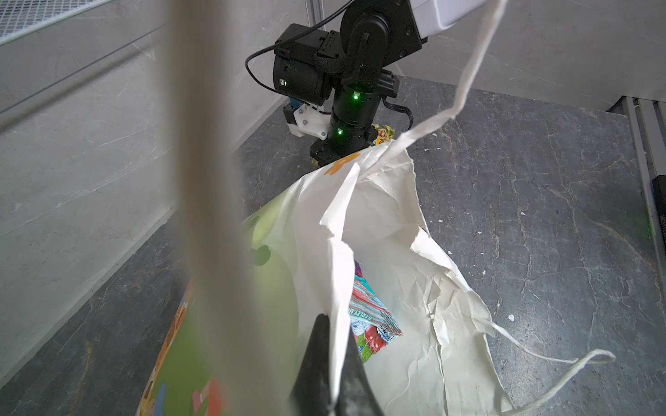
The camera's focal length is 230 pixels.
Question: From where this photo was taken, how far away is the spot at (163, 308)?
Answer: 35 cm

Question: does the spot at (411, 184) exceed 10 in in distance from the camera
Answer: no

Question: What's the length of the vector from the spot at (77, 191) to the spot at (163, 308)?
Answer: 20 cm

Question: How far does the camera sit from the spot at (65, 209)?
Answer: 34 cm

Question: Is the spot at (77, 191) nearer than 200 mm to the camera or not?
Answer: no

